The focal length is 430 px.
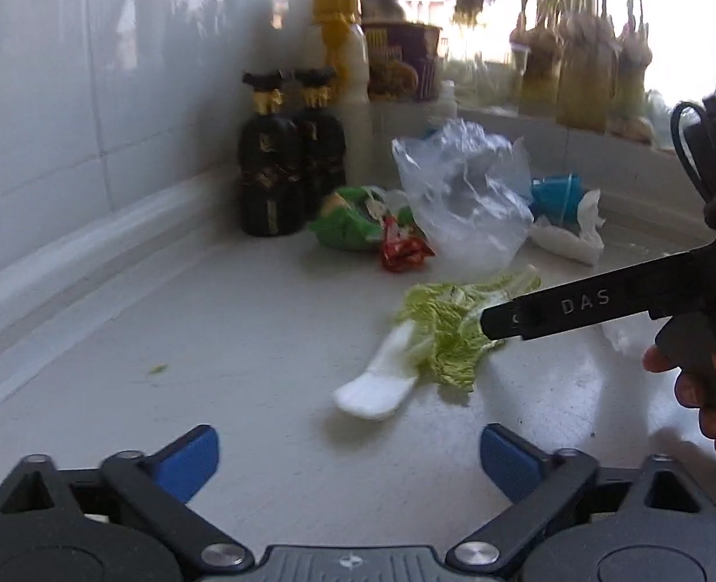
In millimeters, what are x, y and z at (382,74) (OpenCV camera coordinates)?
(27, -237, 420)

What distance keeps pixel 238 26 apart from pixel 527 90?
29.5cm

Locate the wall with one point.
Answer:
(7, 110)

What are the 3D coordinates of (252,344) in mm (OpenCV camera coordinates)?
(-58, 29, 226)

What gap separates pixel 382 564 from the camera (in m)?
0.06

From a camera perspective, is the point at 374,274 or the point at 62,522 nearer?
the point at 62,522

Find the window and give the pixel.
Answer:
[526, 23]

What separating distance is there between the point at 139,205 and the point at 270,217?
0.363ft

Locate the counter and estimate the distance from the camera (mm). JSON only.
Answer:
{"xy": [237, 329], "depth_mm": 239}

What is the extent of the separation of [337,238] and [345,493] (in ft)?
0.67

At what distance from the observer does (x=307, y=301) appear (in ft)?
0.87

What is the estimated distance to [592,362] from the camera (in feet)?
0.70

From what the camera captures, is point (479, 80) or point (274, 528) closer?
point (274, 528)

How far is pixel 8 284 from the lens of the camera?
0.19m

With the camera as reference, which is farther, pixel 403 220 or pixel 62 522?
pixel 403 220

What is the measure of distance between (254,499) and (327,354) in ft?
0.30

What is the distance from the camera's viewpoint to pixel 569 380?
0.664 feet

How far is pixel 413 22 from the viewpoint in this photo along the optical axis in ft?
1.28

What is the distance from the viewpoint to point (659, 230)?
34.5 centimetres

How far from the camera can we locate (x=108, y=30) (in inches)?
8.33
